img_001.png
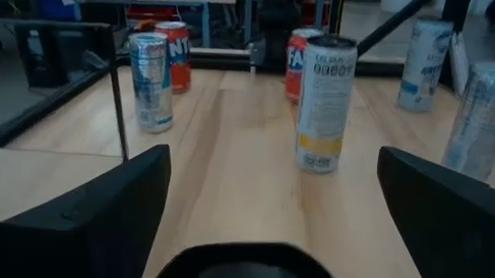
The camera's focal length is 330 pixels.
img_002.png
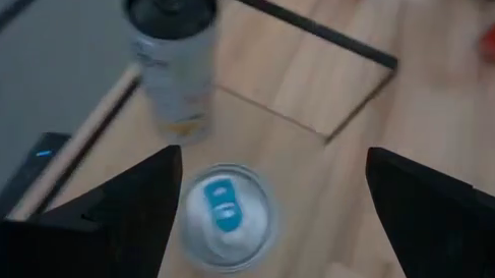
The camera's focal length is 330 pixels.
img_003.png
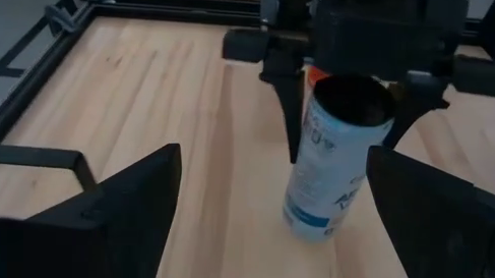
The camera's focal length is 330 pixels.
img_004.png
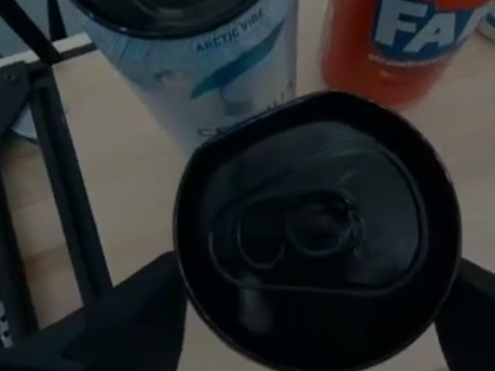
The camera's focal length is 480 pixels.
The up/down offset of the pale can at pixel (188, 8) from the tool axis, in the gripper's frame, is 0.058 meters up.
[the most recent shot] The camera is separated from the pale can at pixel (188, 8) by 0.104 meters.
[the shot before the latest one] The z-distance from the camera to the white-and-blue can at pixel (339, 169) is 0.232 meters.
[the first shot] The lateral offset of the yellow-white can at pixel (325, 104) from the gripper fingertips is 0.068 meters right.
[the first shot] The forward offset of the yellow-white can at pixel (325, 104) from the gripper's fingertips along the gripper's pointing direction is 0.244 meters.
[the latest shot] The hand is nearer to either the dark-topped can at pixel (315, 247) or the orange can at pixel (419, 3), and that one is the dark-topped can.
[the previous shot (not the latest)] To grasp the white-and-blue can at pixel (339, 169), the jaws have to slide right.
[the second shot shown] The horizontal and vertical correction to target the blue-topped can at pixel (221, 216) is 0.025 meters left and 0.048 meters down.
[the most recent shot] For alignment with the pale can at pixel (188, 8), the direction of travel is left.
